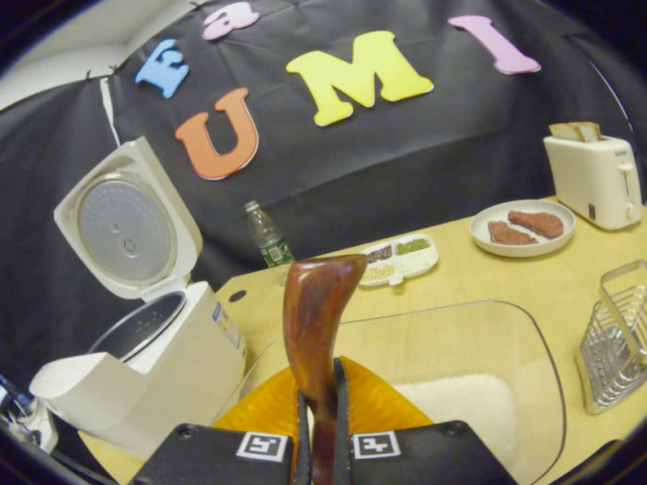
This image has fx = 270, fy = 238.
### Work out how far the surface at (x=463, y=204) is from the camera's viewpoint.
0.614 metres

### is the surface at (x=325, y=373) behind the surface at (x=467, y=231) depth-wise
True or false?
false

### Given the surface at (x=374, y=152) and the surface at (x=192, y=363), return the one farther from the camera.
the surface at (x=374, y=152)

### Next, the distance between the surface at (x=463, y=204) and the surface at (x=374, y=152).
0.278 metres

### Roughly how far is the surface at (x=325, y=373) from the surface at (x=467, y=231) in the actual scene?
0.491 metres

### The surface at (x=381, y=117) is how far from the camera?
0.594 metres

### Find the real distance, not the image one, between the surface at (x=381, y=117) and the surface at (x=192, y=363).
0.691 metres

